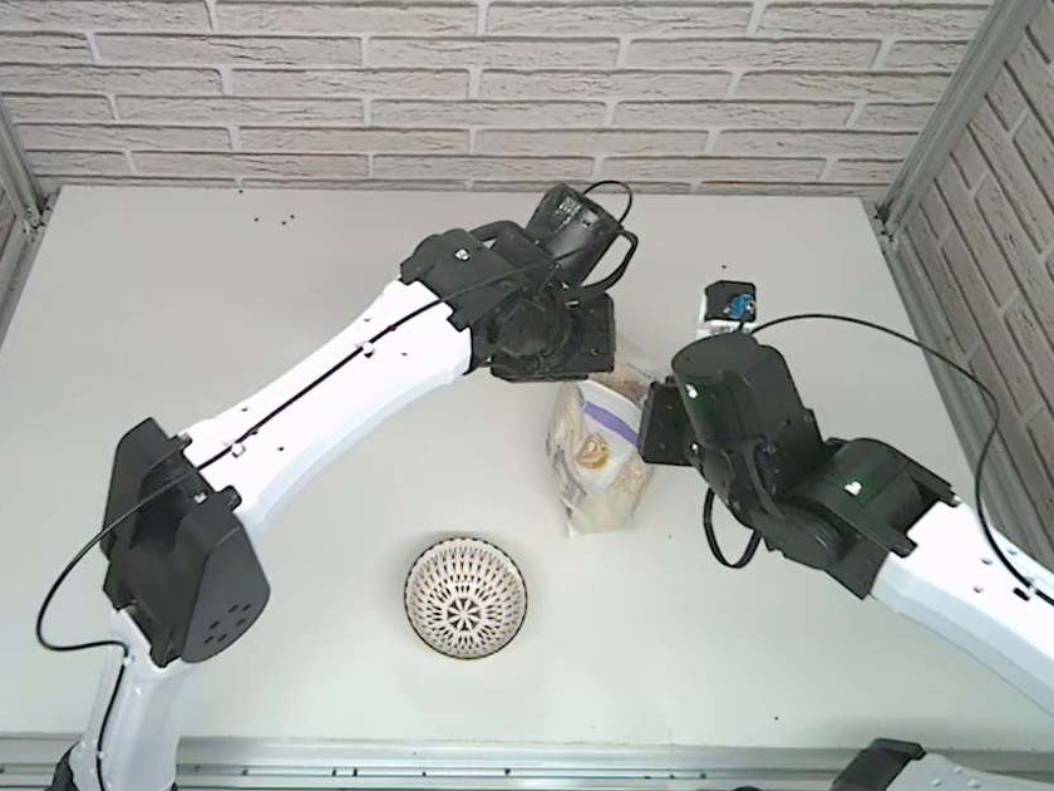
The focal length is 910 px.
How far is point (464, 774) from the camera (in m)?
0.813
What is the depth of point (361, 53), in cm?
108.3
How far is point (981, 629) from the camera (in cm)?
48.2
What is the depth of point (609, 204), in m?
1.244
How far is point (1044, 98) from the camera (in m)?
0.984
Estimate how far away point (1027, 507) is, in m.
1.001
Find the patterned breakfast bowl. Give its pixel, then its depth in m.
(466, 597), 0.879 m
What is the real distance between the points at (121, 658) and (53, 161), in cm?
83.2
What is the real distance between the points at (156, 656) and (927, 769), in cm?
54.9
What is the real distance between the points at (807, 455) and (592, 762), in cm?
73.2
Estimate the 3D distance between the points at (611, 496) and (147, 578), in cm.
45.6
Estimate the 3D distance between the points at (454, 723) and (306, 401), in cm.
45.0
